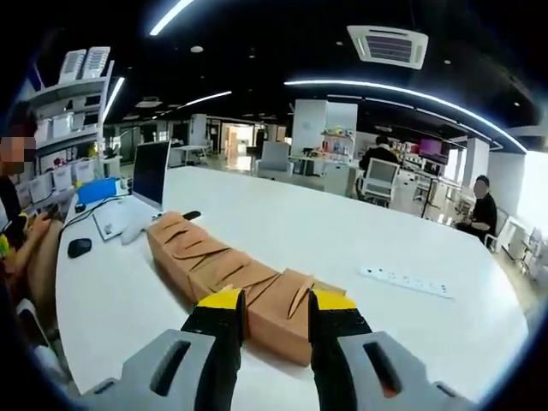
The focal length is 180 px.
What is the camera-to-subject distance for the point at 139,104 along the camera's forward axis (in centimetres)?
344.8

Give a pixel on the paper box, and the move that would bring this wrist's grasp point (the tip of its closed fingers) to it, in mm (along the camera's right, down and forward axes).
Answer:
(278, 315), offset (-10, 70, 47)

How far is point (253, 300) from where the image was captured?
0.195 m

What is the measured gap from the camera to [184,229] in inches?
12.60

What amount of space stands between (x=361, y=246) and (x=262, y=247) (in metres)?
0.286

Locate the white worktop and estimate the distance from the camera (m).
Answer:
[360,248], 0.463 m

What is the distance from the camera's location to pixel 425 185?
2994mm

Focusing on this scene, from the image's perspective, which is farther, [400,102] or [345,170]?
[400,102]

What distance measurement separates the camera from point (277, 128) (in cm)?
514.3

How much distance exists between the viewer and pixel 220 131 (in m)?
4.965

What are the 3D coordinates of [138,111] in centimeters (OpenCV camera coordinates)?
(-430.2, -287.8, 372.5)

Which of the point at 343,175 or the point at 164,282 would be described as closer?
the point at 164,282

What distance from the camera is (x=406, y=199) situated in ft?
8.186

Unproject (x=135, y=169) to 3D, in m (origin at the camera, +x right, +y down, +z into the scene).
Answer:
(-0.665, -0.167, 0.636)

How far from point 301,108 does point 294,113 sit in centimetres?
27.4

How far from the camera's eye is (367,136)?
4606 mm

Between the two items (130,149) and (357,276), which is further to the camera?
(130,149)

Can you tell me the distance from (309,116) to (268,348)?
219.82 inches

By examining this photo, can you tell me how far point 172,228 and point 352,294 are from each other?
38.6cm
